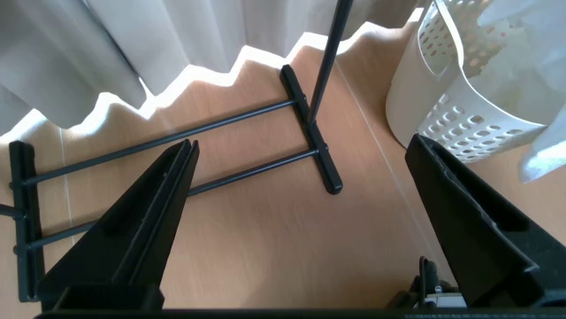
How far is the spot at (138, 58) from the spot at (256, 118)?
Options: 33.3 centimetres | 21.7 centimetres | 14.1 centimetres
33.3 centimetres
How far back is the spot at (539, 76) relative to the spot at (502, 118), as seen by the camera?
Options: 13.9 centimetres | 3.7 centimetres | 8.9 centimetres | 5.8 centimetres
13.9 centimetres
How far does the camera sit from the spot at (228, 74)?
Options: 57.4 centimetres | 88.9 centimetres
88.9 centimetres
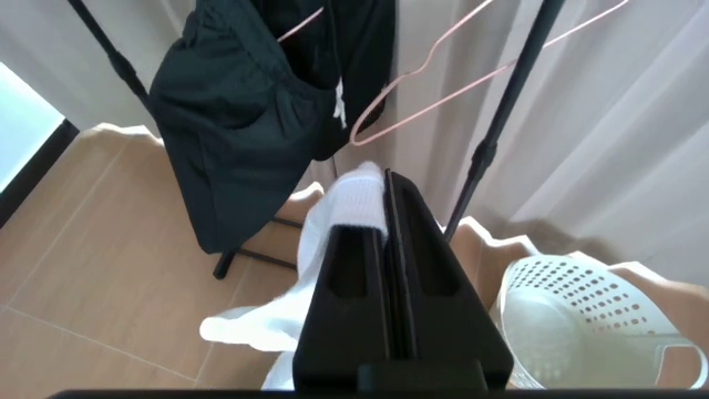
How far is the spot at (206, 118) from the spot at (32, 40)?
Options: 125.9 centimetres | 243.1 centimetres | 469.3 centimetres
125.9 centimetres
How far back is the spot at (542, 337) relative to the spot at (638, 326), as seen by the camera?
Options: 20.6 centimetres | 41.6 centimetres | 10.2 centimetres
20.6 centimetres
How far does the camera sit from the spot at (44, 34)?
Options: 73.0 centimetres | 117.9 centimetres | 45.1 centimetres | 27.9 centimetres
117.9 centimetres
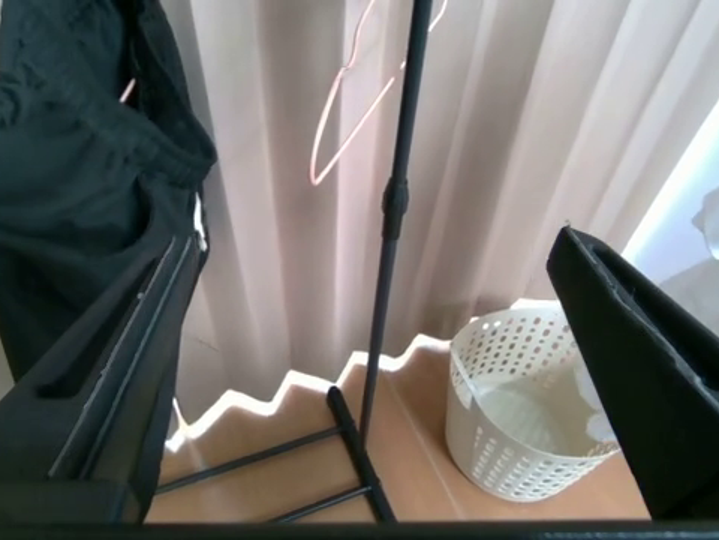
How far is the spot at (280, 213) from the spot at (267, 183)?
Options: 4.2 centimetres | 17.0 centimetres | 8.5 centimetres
8.5 centimetres
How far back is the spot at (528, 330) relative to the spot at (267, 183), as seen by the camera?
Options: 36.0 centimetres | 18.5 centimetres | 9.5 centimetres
36.0 centimetres
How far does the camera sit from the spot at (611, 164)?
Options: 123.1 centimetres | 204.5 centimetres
123.1 centimetres
